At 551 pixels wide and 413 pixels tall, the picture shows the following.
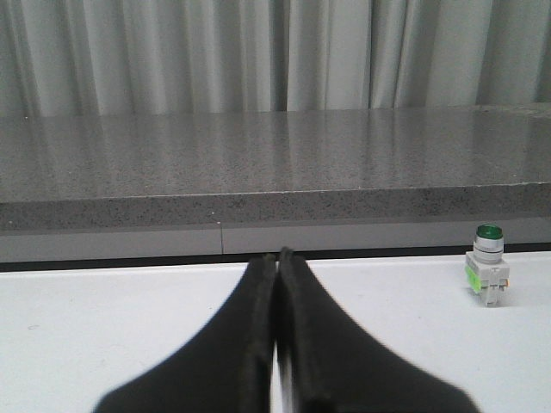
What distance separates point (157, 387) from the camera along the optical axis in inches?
2.47

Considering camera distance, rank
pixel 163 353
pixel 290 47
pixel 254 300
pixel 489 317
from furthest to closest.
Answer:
pixel 290 47
pixel 489 317
pixel 163 353
pixel 254 300

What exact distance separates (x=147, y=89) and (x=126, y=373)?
86.5cm

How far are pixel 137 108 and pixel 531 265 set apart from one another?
970 mm

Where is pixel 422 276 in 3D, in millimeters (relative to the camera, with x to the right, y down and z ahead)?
(173, 106, 503)

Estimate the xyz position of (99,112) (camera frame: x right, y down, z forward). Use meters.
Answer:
(-0.458, -0.195, 1.100)

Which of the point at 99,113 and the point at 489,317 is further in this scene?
the point at 99,113

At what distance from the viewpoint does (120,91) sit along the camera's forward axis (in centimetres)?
110.7

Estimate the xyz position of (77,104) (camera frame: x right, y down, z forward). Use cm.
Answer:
(-52.7, -21.9, 112.6)

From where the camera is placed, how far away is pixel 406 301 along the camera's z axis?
45.5 centimetres

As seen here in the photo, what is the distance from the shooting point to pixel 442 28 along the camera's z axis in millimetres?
1101

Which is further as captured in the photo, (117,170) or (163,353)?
(117,170)

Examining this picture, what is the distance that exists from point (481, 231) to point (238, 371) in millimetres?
425

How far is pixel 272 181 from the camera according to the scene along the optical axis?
1.816 ft

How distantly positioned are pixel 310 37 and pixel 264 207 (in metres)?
0.69

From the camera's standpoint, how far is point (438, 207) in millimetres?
518

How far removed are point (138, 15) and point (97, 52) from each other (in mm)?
134

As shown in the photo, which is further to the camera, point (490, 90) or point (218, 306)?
point (490, 90)

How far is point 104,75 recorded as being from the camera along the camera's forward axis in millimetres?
1073

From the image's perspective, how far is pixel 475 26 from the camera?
107.6 centimetres

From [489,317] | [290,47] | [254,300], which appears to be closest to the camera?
[254,300]

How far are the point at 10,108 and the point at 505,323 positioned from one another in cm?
117.8

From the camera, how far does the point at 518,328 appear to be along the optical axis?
40.8 cm
